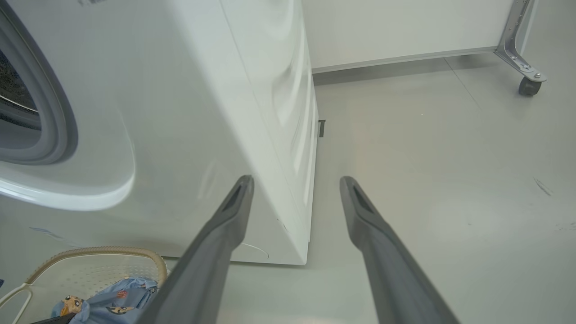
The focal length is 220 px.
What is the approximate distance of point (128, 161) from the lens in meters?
0.218

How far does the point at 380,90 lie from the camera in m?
0.705

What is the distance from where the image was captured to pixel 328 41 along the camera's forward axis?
0.641m

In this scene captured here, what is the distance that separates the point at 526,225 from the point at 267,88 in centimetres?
48.8

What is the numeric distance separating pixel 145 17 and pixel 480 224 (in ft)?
1.729

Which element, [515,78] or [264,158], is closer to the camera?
[264,158]

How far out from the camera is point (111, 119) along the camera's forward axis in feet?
0.603

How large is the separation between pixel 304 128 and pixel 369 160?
206mm

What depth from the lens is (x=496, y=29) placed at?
57.8 cm

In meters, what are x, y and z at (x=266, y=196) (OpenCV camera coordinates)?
(-0.018, 0.037, 0.219)

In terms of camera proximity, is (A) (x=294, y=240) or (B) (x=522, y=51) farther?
(B) (x=522, y=51)

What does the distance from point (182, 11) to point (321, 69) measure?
65.9cm

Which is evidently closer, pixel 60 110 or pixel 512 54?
pixel 60 110

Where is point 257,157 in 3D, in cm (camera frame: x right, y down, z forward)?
(-2.4, -0.2, 19.2)

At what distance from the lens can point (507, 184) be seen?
0.415 m

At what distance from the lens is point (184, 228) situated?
305 millimetres

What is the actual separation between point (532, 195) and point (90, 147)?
2.245ft

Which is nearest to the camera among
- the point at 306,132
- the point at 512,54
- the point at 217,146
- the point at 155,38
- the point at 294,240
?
the point at 155,38

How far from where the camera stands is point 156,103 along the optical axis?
0.476 ft

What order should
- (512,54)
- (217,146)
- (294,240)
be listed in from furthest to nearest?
(512,54)
(294,240)
(217,146)

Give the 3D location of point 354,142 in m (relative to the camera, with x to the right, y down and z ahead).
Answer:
(0.180, -0.043, 0.578)

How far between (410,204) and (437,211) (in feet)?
0.156

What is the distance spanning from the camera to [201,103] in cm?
14.1
